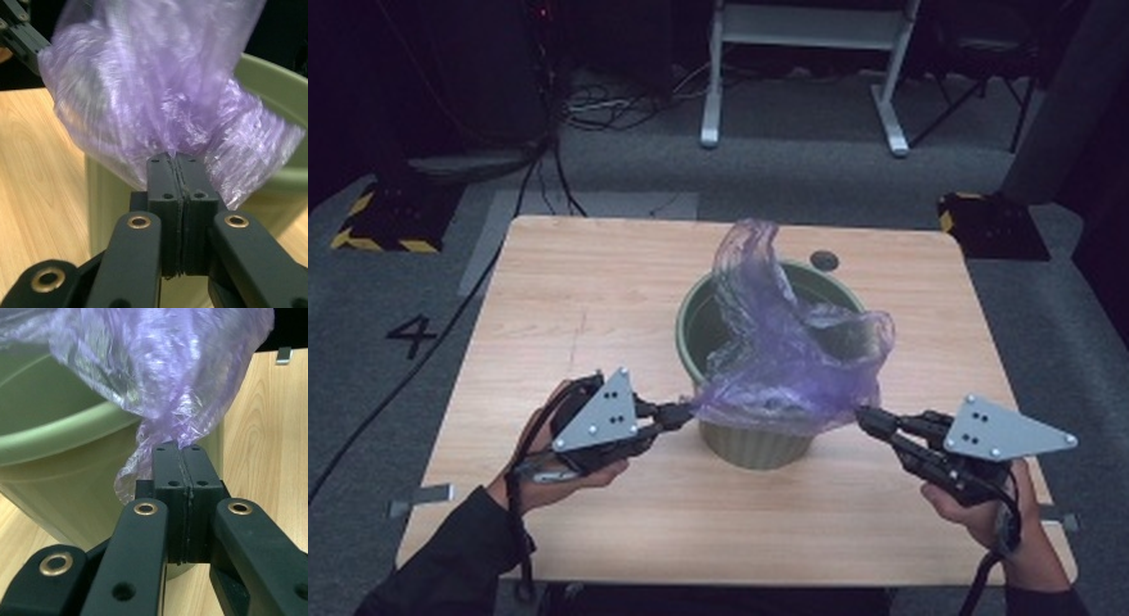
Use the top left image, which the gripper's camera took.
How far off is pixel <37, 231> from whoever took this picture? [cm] Around 30.0 cm
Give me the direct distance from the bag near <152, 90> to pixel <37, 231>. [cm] Around 23.6 cm
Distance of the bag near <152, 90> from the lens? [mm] Around 138 mm
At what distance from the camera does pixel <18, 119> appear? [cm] Around 45.9 cm
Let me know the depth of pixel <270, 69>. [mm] Around 276 mm
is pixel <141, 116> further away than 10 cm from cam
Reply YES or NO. YES
